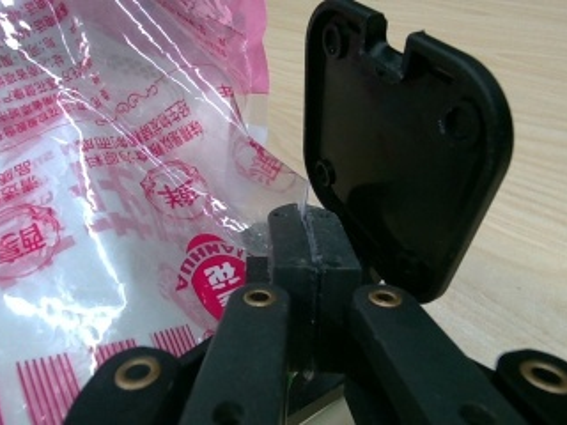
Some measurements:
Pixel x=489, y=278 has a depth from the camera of 0.21 m.
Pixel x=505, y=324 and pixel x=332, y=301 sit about 0.16 m from each other.
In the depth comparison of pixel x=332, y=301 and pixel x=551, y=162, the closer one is pixel x=332, y=301.
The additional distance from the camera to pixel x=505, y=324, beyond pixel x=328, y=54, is 0.08 m.
